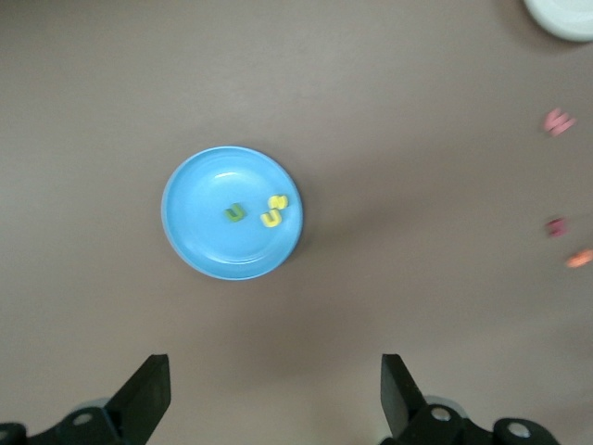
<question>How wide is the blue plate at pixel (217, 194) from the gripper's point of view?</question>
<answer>To fit around the blue plate at pixel (217, 194), the fingers should spread 20.1 centimeters.</answer>
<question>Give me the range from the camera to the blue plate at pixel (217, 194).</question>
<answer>The range from the camera to the blue plate at pixel (217, 194) is 52.4 centimeters.</answer>
